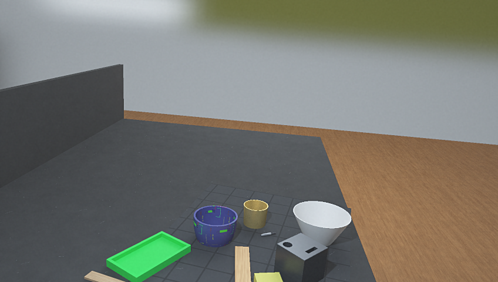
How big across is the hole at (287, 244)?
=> 2.0 centimeters
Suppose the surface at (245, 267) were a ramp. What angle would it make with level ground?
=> 0 deg
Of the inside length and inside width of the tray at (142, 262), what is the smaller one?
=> 7.6 centimeters
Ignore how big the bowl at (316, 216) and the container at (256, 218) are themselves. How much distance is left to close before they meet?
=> 6.8 centimeters
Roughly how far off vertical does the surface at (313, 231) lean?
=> 27 deg
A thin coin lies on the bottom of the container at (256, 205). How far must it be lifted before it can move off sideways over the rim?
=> 4.4 centimeters
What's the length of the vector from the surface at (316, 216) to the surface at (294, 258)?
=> 25.5 centimeters
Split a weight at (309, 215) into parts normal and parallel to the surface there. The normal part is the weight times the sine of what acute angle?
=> 27 deg
